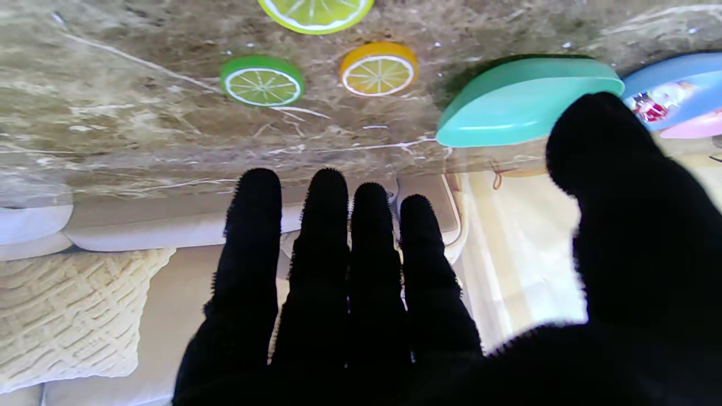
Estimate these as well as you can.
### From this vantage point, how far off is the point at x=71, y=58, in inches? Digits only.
6.6

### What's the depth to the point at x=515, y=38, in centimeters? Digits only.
18.7

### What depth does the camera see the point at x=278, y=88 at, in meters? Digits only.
0.205

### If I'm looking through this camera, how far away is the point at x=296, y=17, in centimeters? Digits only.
15.1

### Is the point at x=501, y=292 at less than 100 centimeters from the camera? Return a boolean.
true

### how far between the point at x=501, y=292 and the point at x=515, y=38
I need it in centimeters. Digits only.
42.4

